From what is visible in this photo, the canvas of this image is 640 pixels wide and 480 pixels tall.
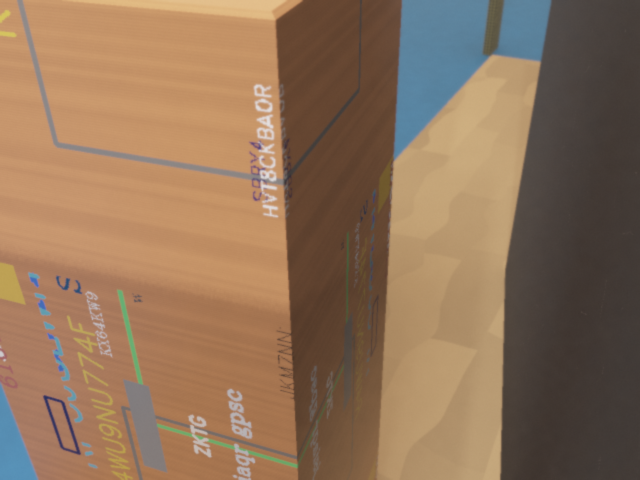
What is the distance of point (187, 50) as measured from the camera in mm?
88

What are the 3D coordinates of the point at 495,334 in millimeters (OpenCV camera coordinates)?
(80, 43, 309)

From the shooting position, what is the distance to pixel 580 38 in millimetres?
177

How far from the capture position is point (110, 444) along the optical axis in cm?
14.7

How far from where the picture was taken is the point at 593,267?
0.407 feet

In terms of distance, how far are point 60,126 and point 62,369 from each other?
5.7 centimetres

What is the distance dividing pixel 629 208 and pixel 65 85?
0.085m

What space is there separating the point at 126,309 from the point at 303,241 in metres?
0.037

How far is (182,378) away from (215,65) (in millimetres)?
63

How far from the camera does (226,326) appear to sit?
11.4cm

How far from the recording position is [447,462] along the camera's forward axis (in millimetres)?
251

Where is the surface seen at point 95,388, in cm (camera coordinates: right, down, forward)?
(-4.5, 3.0, 13.8)

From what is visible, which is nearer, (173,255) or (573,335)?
(173,255)

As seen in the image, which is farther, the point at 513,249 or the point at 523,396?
the point at 513,249

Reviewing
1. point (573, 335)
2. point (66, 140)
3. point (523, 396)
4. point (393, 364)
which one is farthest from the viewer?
point (393, 364)

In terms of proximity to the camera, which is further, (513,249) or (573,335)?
(513,249)

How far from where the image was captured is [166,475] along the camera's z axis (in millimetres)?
146

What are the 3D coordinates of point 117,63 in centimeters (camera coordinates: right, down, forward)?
(-2.8, -2.4, 9.3)

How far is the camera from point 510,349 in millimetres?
266

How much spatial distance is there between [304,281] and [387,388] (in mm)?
182

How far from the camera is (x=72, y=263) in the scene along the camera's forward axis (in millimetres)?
119

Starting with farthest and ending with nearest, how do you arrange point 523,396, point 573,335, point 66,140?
1. point 523,396
2. point 573,335
3. point 66,140
